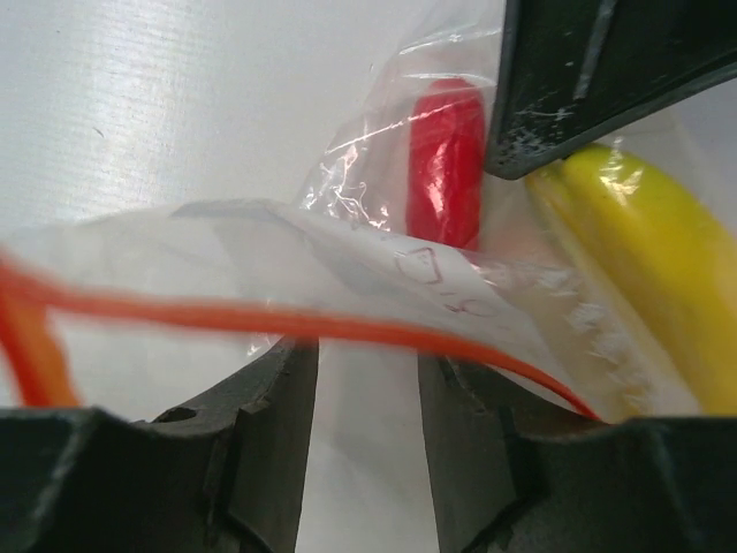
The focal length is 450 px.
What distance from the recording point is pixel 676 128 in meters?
0.19

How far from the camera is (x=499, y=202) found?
6.78 inches

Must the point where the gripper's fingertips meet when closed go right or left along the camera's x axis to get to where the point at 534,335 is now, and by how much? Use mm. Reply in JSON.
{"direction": "right", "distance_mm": 61}

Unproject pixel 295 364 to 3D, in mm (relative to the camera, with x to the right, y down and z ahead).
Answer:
(-18, 20, 104)

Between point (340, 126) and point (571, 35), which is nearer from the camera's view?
point (571, 35)

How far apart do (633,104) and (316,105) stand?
0.355 ft

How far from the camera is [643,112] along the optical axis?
0.12 metres

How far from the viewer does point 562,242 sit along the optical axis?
16.3cm

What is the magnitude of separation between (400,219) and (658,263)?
0.09 meters

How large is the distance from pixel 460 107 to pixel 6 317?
178 millimetres

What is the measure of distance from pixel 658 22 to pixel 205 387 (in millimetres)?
180

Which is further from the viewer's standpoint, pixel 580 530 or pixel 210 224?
pixel 210 224

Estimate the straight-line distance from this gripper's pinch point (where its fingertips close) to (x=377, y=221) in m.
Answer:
0.04

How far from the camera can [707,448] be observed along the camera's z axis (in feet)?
0.11

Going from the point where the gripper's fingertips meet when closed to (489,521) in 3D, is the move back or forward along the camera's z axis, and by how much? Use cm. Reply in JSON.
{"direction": "back", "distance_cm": 8.1}

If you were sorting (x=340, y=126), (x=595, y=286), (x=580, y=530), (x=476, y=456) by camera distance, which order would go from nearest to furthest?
(x=580, y=530) → (x=476, y=456) → (x=595, y=286) → (x=340, y=126)

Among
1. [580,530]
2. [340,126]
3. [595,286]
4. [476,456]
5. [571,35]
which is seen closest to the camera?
[580,530]

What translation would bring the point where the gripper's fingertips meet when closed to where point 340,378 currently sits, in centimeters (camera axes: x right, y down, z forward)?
(-1.1, 2.4, 3.1)

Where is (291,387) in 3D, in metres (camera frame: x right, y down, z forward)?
(-0.017, 0.024, 0.097)

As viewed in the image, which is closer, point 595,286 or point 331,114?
point 595,286

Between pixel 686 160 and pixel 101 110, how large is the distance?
0.785 feet

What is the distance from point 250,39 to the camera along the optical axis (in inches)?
6.62

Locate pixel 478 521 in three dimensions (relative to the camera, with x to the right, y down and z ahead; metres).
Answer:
(0.018, 0.041, 0.075)

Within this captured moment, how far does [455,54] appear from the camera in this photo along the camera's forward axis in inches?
6.82

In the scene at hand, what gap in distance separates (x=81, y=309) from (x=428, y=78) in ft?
0.51

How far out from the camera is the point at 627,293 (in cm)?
14.5

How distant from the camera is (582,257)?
0.15 meters
